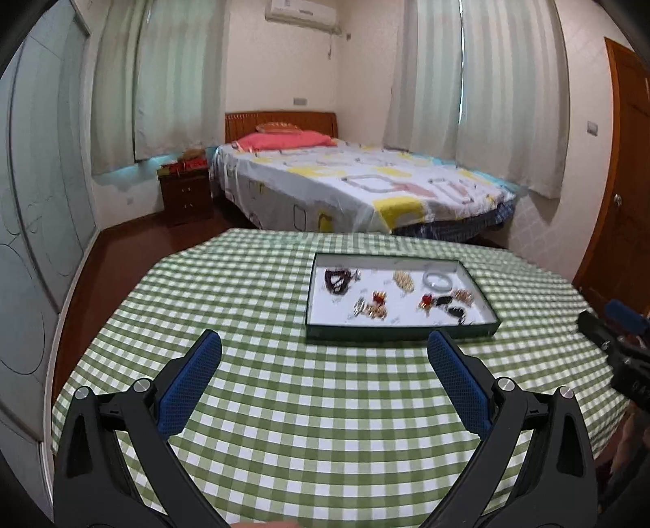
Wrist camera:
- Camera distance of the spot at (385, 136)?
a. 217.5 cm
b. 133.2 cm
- a.
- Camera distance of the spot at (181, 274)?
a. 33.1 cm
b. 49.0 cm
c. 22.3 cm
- b.
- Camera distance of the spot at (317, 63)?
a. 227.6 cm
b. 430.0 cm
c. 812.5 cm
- a.
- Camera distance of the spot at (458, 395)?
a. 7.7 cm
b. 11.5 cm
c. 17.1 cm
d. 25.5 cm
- a.
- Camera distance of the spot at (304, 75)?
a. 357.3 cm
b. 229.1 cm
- b.
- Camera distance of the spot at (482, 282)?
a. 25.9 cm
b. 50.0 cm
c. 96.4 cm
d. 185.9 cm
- b.
